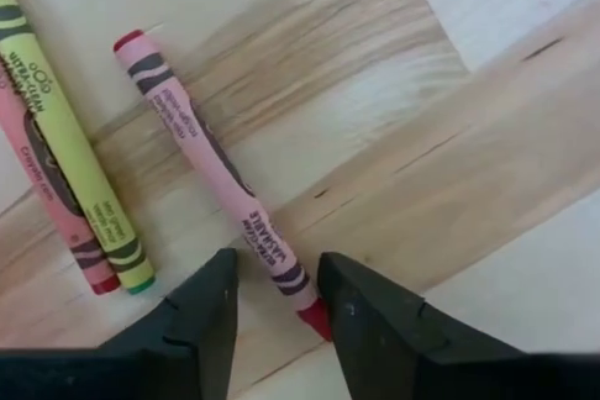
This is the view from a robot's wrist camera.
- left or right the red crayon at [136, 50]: left
